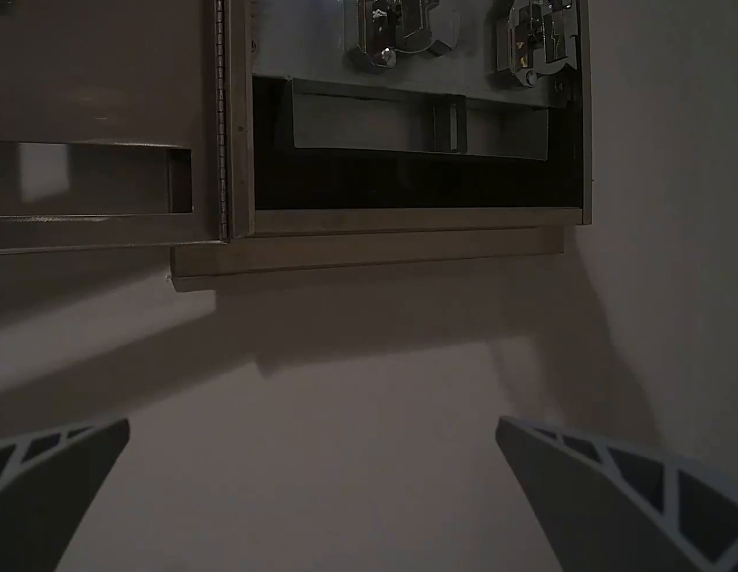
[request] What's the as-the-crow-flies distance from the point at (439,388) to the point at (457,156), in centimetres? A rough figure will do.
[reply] 18 centimetres
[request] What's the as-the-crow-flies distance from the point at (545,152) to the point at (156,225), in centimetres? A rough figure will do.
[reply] 29 centimetres
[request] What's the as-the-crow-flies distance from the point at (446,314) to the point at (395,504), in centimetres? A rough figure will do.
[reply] 16 centimetres
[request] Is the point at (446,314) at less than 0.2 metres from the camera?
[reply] no
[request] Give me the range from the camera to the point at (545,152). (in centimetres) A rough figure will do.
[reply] 43 centimetres
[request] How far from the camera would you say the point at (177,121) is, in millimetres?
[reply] 292 millimetres
